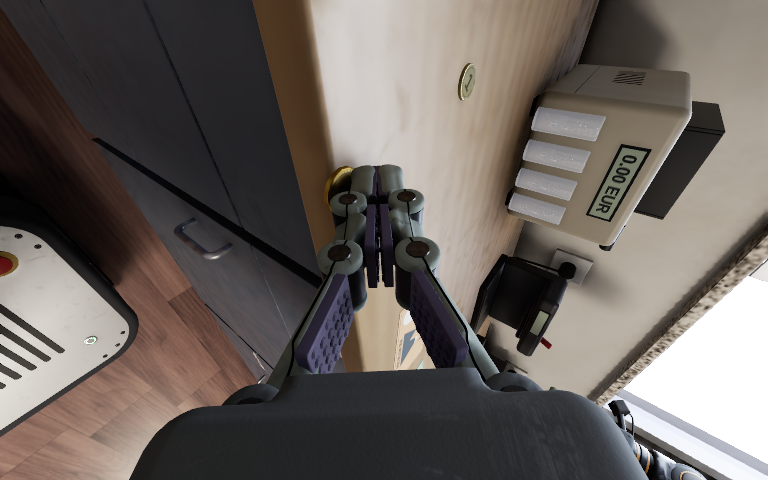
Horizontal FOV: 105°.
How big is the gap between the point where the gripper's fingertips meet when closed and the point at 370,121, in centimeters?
4.0

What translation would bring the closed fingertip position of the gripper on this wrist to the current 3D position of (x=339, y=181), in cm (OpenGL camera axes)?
(-1.8, 1.0, 0.2)

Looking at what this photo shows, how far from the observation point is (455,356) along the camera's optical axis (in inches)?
2.80

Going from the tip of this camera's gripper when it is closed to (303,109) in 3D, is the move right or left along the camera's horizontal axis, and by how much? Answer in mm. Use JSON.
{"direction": "left", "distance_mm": 30}

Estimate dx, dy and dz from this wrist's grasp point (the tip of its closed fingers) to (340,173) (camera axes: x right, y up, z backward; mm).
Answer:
(-17, 13, 4)

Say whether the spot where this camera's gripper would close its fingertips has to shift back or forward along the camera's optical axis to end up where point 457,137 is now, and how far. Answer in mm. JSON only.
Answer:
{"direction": "forward", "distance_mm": 90}

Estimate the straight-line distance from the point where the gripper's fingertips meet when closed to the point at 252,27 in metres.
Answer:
0.110

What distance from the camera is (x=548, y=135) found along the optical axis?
0.366 metres

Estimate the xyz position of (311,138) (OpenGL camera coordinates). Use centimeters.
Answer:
(-3.2, 4.4, -12.9)

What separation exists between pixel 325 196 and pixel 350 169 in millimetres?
18

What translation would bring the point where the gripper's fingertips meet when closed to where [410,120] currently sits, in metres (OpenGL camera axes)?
(0.018, 0.051, -0.030)

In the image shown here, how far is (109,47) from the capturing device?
282 millimetres

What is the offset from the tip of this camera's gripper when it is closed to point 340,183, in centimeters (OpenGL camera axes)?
(-1.8, 0.9, 0.1)

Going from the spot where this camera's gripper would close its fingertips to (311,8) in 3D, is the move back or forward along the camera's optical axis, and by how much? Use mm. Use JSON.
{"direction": "back", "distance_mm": 41}

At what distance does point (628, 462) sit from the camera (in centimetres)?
4.1

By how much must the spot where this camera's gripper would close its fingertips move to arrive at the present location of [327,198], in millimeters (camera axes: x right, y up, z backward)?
(-23, 1, 4)

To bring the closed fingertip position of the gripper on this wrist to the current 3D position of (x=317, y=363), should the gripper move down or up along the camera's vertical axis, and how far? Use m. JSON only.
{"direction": "down", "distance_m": 0.049}

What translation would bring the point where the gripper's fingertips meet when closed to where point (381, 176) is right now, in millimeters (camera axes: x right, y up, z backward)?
(2, 11, 4)
